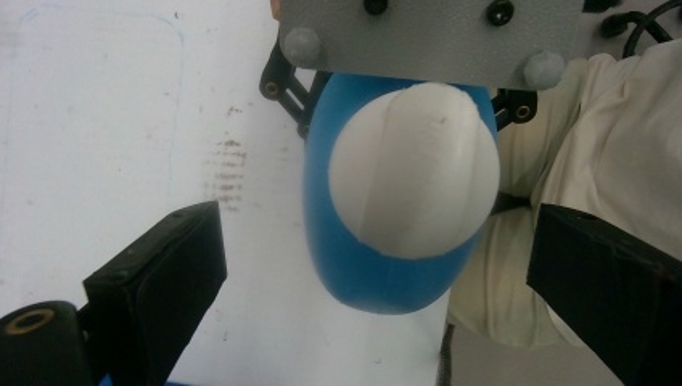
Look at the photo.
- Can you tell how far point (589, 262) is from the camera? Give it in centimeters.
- 7.5cm from the camera.
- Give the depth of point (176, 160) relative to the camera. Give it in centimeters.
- About 35.8cm.
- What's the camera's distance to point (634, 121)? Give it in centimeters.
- 36.6cm or so.
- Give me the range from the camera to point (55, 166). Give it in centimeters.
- Depth: 36.5cm.
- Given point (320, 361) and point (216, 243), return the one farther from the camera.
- Looks like point (320, 361).
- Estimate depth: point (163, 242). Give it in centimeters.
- 7.1cm from the camera.
